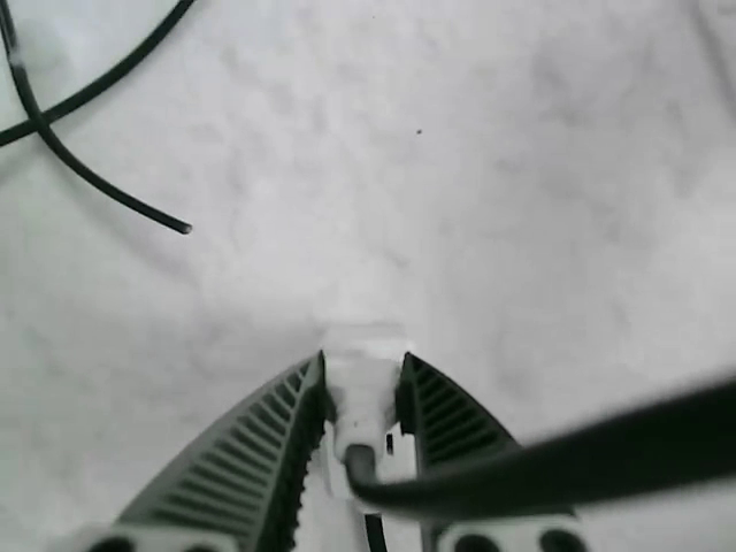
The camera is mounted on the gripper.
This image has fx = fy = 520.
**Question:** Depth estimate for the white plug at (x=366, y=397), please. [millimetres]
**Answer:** 121

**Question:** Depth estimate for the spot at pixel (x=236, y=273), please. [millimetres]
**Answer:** 161

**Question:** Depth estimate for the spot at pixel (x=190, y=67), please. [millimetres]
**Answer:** 149

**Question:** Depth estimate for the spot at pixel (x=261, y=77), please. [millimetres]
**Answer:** 148

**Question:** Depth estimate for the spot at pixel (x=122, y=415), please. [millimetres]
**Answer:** 169

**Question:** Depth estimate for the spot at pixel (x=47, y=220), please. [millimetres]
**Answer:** 157

